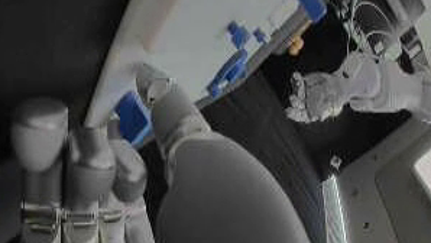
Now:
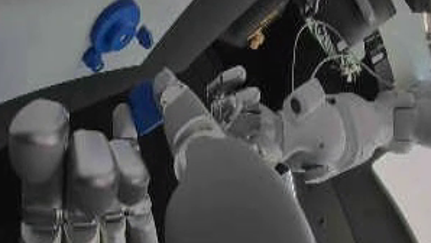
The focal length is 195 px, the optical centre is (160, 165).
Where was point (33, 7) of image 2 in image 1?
[204, 65]
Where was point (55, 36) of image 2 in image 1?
[200, 79]
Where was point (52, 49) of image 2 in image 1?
[195, 87]
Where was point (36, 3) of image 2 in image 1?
[206, 62]
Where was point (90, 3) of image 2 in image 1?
[223, 59]
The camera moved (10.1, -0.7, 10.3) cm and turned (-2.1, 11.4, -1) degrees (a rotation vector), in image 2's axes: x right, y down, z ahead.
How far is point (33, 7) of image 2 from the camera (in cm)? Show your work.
In image 1: (204, 65)
Lens distortion: too large to triangulate
Depth ≈ 10.5 cm
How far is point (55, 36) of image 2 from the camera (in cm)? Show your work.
In image 1: (200, 79)
Lens distortion: too large to triangulate
Depth ≈ 14.7 cm
